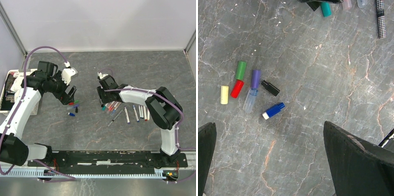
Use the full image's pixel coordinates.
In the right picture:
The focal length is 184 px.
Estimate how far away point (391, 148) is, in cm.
35.1
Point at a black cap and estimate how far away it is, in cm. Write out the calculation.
Position in the image: (270, 88)
Edges: (261, 81), (278, 93)
Size in pixels = sqrt((278 - 261)^2 + (93 - 81)^2) = 21 px
Physical size ≈ 3.4 cm
Distance from the camera = focal length * physical size / size in pixels = 184 * 3.4 / 21 = 29.8 cm
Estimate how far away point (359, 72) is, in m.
0.323
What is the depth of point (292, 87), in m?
0.322
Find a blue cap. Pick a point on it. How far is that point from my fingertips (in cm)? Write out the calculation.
Where the fingertips would meet: at (269, 125), depth ≈ 14.9 cm
Blue cap: at (273, 110), depth ≈ 31.6 cm
Ahead = object depth - fingertip depth = 31.6 - 14.9 = 16.7 cm
Right of the fingertips ≈ 0.6 cm
Down from the fingertips ≈ -0.5 cm
Total distance = sqrt(ahead^2 + right^2 + down^2) = sqrt(16.7^2 + 0.6^2 + (-0.5)^2) = 16.7 cm
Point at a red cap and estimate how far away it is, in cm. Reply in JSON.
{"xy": [237, 89], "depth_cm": 30.9}
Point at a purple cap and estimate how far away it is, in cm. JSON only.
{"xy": [255, 78], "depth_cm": 30.7}
